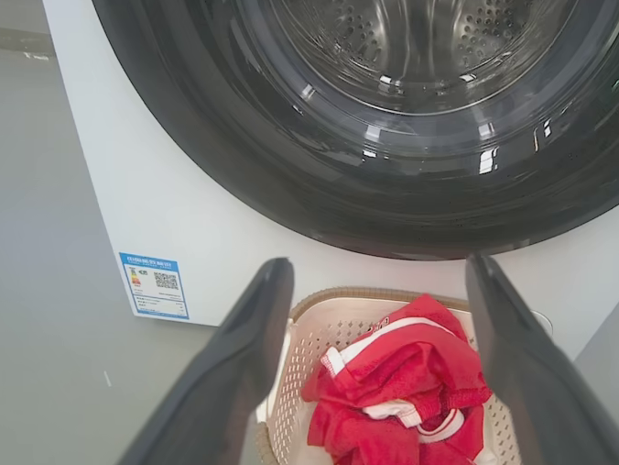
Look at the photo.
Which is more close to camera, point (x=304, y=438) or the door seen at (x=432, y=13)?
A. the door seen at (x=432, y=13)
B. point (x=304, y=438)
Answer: A
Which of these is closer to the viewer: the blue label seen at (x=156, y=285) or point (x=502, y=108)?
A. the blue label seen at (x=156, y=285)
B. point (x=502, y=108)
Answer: B
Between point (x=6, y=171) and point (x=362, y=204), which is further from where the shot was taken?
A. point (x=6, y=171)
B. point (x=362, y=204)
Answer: A
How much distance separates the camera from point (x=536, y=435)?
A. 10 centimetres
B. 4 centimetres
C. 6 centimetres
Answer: C
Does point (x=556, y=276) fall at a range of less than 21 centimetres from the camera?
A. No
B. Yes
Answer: A
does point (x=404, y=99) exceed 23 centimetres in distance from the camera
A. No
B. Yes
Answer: B
